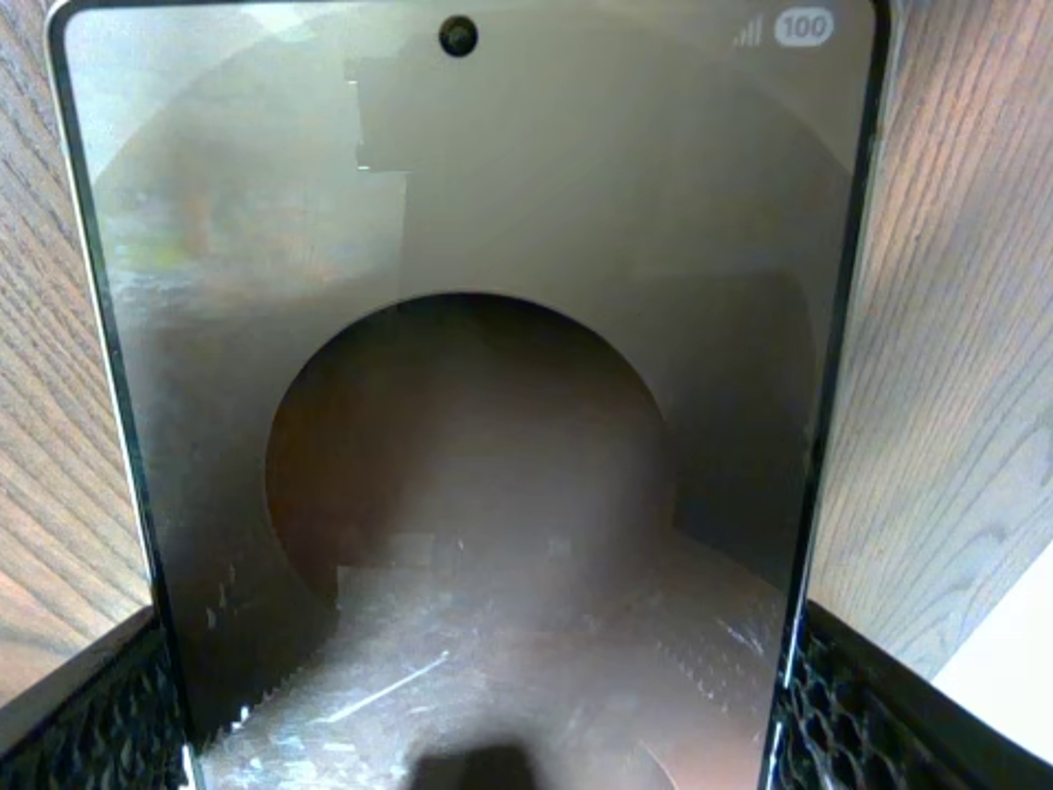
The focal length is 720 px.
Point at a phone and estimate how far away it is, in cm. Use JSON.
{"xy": [472, 218], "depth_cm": 7.3}
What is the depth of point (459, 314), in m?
0.077
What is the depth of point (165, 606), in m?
0.088
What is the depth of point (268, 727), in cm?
9.6
